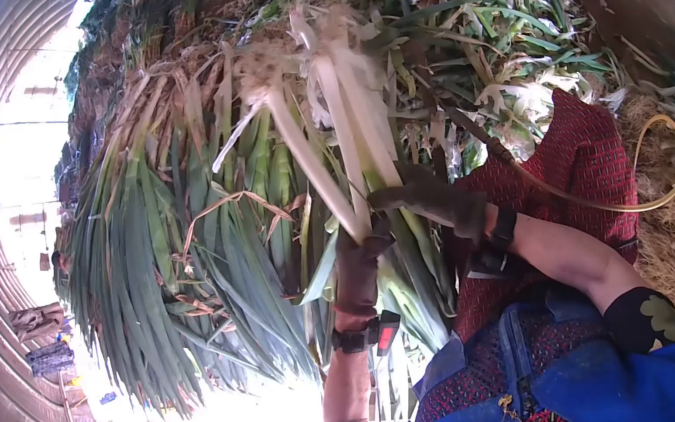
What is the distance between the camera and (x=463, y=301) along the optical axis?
0.401m

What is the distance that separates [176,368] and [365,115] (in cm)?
64.0

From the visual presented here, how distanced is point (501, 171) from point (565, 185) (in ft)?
0.363

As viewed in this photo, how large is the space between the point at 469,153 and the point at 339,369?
62.1 centimetres

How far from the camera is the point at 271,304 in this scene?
540 millimetres

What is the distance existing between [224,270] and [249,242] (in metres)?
0.090

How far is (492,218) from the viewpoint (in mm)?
285

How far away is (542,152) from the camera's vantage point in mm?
399

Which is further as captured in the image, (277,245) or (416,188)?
(277,245)

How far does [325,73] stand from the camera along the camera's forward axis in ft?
0.993

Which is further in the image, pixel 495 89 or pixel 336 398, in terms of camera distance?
pixel 495 89

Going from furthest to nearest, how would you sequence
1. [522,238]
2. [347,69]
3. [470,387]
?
[347,69] → [522,238] → [470,387]

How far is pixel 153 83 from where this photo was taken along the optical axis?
0.540 metres

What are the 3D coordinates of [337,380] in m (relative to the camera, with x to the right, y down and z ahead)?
(-0.002, 0.237, 0.325)

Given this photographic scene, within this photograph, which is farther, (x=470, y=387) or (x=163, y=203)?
(x=163, y=203)

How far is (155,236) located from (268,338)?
36.3cm

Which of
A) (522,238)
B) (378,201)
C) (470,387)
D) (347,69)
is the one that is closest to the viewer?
(470,387)

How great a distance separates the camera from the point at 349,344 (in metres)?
0.331

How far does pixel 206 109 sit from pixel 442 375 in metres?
0.721

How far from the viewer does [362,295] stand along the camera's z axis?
0.336 metres

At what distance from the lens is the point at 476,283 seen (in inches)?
14.91

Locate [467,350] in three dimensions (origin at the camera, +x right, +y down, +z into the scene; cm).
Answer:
(14.6, 15.8, 24.9)

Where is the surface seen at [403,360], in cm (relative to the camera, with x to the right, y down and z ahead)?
(14.8, 34.0, 53.6)
